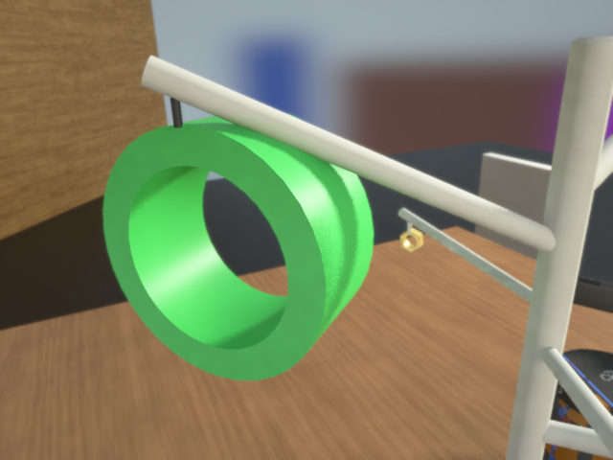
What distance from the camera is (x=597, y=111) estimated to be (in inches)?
6.86

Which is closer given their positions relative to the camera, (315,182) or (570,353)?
(315,182)

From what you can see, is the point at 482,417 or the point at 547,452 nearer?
the point at 547,452

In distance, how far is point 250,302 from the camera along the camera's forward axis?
8.92 inches

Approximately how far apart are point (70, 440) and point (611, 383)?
499mm

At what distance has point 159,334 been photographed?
0.21m

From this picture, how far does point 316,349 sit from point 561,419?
1.072 feet

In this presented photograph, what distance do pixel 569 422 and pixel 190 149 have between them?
0.33 metres

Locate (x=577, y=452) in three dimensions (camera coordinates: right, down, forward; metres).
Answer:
(0.196, 0.161, 0.339)

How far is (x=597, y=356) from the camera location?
371 mm

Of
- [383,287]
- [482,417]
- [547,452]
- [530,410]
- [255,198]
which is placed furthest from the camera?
[383,287]

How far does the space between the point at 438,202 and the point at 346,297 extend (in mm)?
52

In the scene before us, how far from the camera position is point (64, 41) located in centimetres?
370.2

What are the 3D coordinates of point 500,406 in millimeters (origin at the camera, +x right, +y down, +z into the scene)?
(211, 192, 510)

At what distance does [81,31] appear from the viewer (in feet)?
12.70

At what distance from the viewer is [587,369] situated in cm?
35.7

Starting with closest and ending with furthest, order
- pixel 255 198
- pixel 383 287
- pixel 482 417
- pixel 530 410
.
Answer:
pixel 255 198
pixel 530 410
pixel 482 417
pixel 383 287

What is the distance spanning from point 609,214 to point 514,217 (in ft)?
12.45

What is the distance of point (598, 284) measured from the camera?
45.8 cm

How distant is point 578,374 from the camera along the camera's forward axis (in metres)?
0.35

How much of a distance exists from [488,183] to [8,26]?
10.829 feet

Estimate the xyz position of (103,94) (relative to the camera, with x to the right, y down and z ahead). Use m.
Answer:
(-1.803, -1.207, 4.173)

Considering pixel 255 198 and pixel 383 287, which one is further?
pixel 383 287
